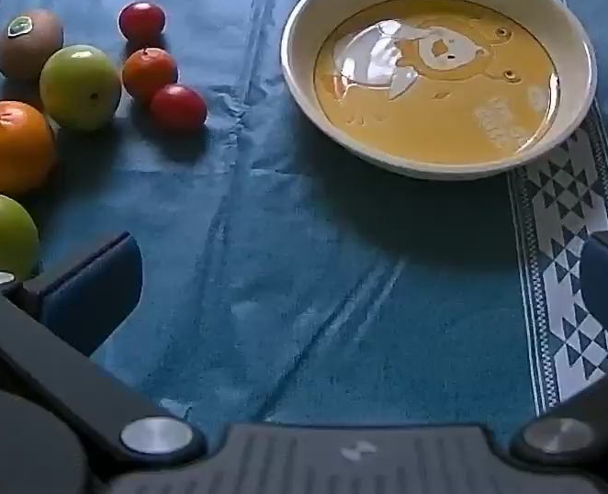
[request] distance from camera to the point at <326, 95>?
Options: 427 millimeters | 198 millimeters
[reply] 427 millimeters
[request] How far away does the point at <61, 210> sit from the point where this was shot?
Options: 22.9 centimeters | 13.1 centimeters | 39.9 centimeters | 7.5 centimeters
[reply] 39.9 centimeters
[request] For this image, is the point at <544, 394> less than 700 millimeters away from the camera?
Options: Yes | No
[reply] Yes
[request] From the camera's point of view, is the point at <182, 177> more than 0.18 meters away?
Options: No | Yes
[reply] Yes
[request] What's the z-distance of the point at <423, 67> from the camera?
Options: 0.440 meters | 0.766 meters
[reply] 0.440 meters
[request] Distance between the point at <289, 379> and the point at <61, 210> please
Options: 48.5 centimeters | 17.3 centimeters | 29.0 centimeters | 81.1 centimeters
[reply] 17.3 centimeters
